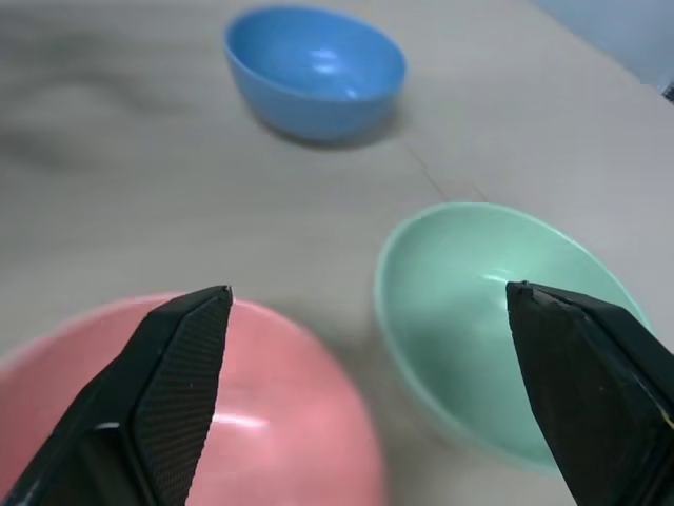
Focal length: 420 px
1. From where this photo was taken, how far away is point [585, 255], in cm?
Roughly 23.6 centimeters.
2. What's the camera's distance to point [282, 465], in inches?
That's 6.8 inches.
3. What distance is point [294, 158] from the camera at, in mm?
Point [294, 158] sits about 307 millimeters away.
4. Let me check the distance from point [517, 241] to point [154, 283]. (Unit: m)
They're about 0.210 meters apart.
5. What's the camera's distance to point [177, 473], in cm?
I'd say 6.8 centimeters.
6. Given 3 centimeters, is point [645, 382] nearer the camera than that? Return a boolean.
False
